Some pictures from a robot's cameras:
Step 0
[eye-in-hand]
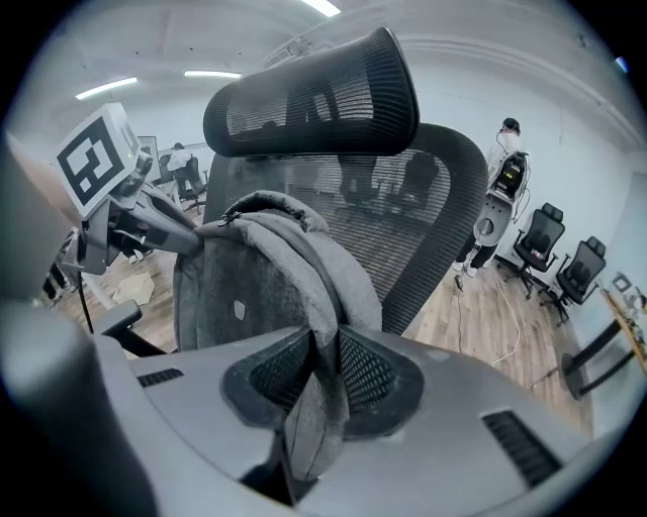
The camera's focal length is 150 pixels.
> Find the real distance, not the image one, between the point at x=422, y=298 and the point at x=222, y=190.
Around 416 millimeters.
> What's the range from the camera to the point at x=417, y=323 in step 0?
905 millimeters from the camera.
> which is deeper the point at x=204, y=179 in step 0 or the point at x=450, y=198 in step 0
The more distant is the point at x=204, y=179 in step 0.
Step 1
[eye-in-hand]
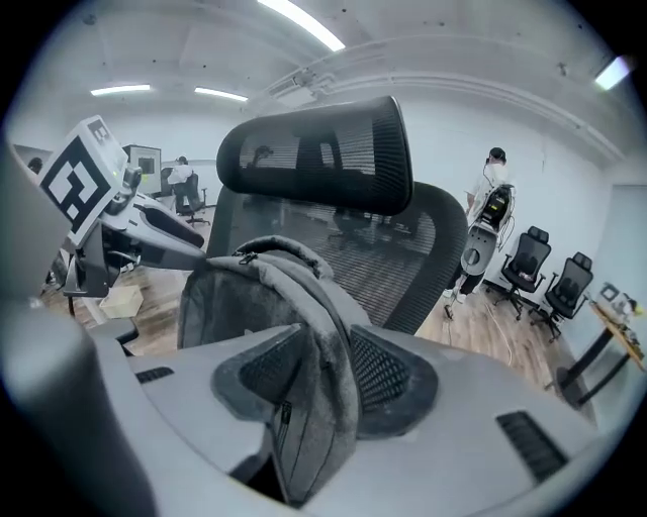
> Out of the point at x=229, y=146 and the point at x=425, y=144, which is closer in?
The closer one is the point at x=229, y=146.
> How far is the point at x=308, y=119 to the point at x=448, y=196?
That's roughly 229 millimeters.
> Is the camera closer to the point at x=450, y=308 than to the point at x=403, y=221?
No
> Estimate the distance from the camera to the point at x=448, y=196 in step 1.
The depth is 173 millimeters.
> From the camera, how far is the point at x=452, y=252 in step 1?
It's roughly 167 millimeters from the lens.
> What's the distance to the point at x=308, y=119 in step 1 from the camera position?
It's 182 millimeters away.
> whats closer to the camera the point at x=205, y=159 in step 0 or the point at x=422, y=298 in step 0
the point at x=422, y=298 in step 0
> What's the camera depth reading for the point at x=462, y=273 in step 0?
Estimated at 1356 millimeters.
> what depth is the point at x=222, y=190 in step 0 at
Around 293 millimeters.
